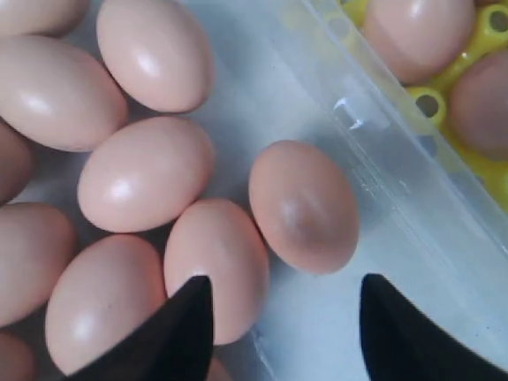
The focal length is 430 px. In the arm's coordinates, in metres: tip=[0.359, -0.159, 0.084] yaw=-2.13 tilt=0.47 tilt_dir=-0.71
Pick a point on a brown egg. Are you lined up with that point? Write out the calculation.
Brown egg: pixel (215, 242)
Where the gripper would land: (274, 286)
Gap right in the picture ~ -0.023 m
Gap up in the picture ~ 0.018 m
Picture right, in the arm's axes = (cos(yaw), sin(yaw)) = (cos(-2.13), sin(-2.13)) = (-0.531, -0.848)
Picture up, in the arm's axes = (-sin(yaw), cos(yaw)) = (0.848, -0.531)
Move = gap right * picture right + gap up * picture up = -0.023 * (-0.531, -0.848) + 0.018 * (0.848, -0.531) = (0.027, 0.010) m
Goal = tip + move = (0.359, -0.159) + (0.027, 0.010) = (0.386, -0.149) m
Distance to move = sqrt(0.027**2 + 0.010**2) = 0.029 m
Lined up (within 0.02 m)? 0.029 >= 0.02, so no
